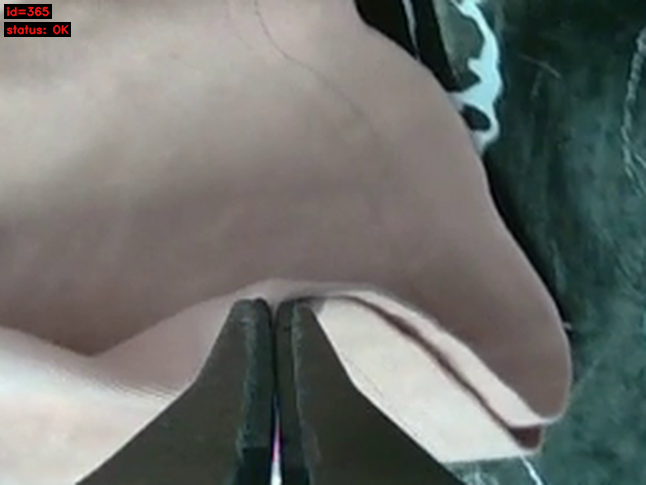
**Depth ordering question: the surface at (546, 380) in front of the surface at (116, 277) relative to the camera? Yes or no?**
yes

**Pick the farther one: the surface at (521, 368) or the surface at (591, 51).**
the surface at (521, 368)

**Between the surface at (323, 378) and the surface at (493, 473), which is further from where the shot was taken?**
the surface at (493, 473)

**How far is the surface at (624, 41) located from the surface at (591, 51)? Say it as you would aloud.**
six millimetres

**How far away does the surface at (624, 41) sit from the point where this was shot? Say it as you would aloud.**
one hundred sixty-nine millimetres

